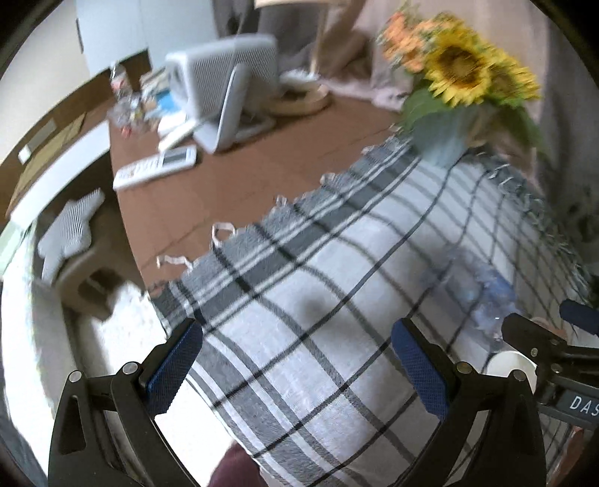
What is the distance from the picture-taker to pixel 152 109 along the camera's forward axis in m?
0.477

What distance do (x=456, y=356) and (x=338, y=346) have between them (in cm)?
13.4

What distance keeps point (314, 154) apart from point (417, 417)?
371mm

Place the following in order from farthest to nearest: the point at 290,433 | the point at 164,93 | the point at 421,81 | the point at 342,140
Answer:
the point at 164,93, the point at 342,140, the point at 421,81, the point at 290,433

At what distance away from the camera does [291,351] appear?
0.192 meters

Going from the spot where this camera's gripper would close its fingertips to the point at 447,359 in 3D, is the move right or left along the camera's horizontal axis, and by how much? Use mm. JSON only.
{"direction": "right", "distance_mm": 58}

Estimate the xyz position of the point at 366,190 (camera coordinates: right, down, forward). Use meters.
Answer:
(0.093, -0.086, 0.290)

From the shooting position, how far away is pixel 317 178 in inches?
12.14

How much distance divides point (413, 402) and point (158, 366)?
210 millimetres

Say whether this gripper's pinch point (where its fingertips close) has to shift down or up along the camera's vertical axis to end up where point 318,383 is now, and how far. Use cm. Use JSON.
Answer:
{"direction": "down", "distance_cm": 7.7}

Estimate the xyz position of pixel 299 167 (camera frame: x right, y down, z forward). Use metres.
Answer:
(0.003, -0.128, 0.322)

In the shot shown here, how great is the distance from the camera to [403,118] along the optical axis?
26.4 cm

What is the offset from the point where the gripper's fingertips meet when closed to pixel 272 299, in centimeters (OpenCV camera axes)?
(-2.3, 0.9, 8.6)

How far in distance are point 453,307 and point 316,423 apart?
0.615 ft

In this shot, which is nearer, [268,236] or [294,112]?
[268,236]

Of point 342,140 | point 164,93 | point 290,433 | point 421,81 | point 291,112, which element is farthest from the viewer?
point 164,93

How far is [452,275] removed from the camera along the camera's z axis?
22.8 centimetres

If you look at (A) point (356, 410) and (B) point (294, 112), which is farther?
(B) point (294, 112)

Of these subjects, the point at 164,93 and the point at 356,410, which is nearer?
the point at 356,410

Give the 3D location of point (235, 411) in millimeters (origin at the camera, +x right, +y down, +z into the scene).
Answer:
(-54, 137, 162)

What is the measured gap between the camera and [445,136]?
10.94 inches

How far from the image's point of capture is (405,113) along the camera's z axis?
254 mm

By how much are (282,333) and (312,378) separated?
49mm

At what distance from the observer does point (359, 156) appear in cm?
33.8

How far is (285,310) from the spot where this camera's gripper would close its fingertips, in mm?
83

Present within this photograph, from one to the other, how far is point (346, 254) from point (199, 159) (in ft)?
0.938

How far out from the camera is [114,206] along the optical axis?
2.629 ft
